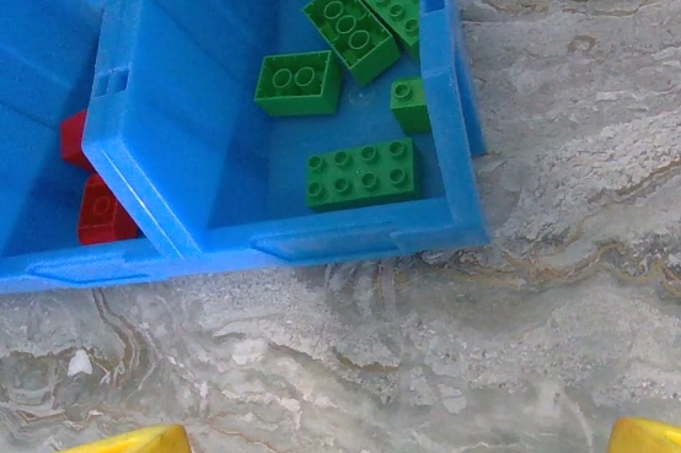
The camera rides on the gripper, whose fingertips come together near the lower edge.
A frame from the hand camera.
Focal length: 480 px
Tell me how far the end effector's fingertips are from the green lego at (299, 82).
25.5 cm.

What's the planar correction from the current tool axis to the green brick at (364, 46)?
1.8 cm left and 6.8 cm up.

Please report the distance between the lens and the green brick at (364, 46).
28.1 cm.

